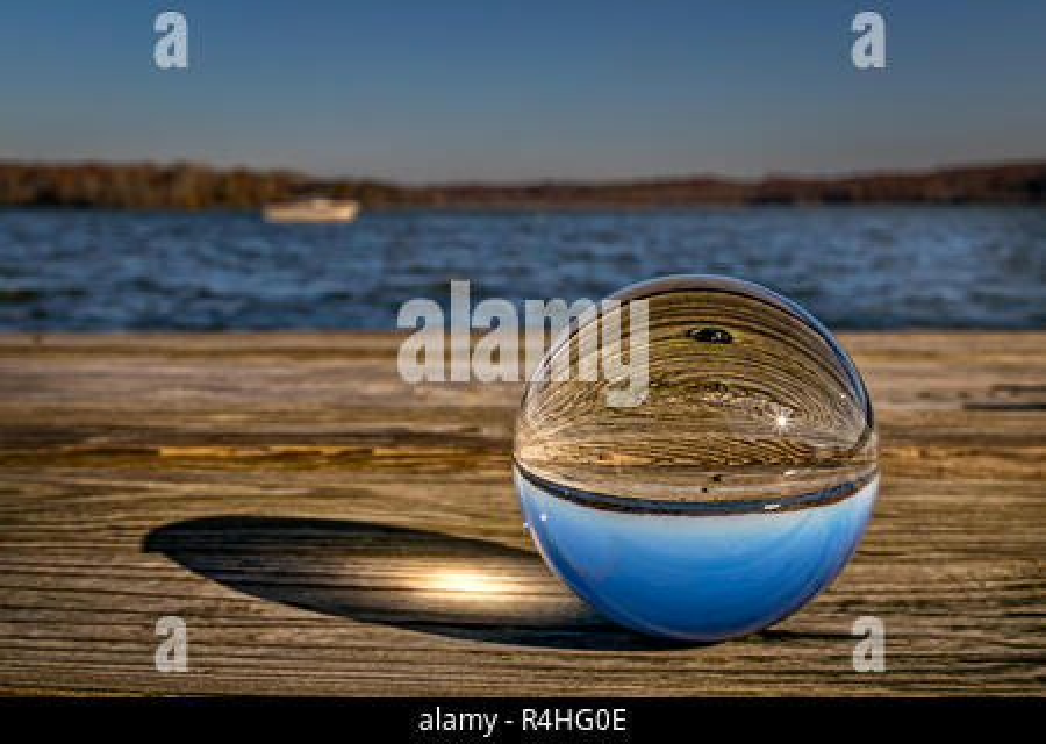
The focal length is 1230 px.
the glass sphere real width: 3 in
